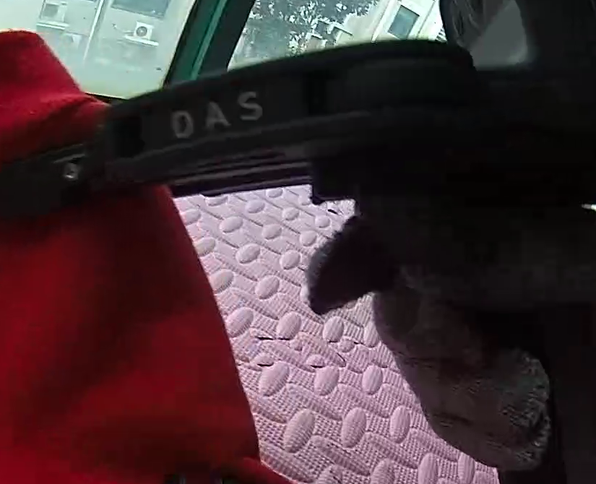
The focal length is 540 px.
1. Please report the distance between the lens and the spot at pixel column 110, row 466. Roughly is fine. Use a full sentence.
The photo places the spot at pixel column 110, row 466 at a depth of 13cm.
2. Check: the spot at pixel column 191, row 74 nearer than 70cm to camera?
Yes
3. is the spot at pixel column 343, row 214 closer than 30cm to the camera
No
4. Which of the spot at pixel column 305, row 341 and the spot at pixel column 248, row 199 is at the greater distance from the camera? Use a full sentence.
Comparing the spot at pixel column 248, row 199 and the spot at pixel column 305, row 341, the more distant object is the spot at pixel column 248, row 199.
